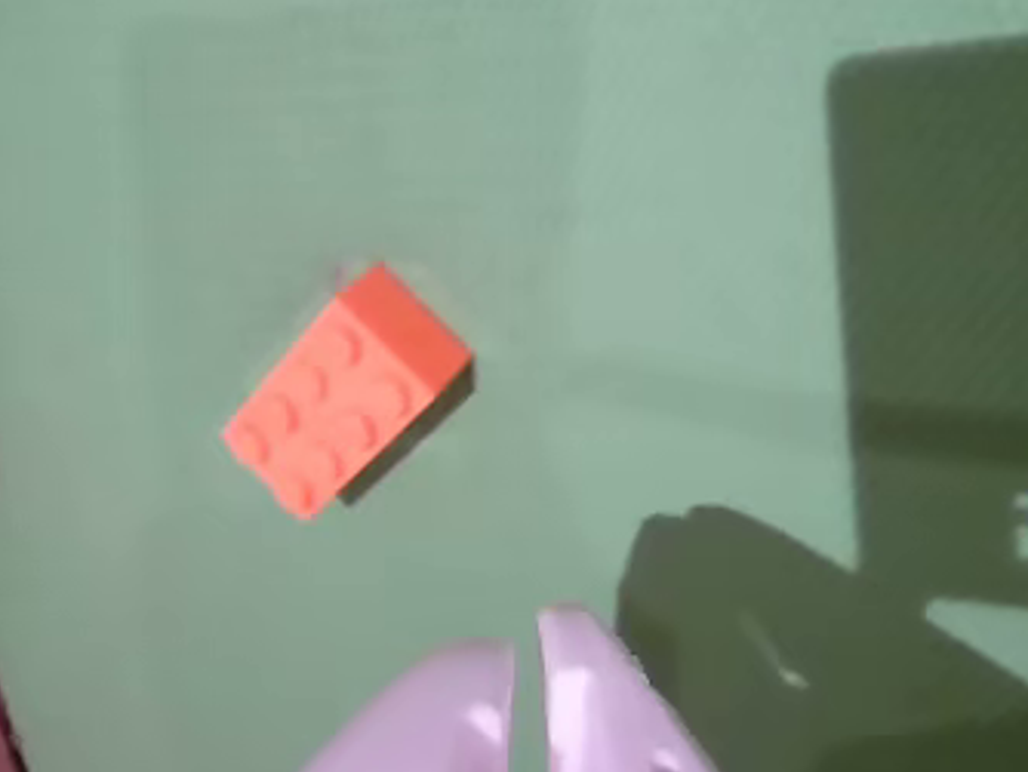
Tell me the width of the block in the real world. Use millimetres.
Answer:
17 mm or so.
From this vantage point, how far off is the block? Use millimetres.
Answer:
Its depth is about 137 mm.
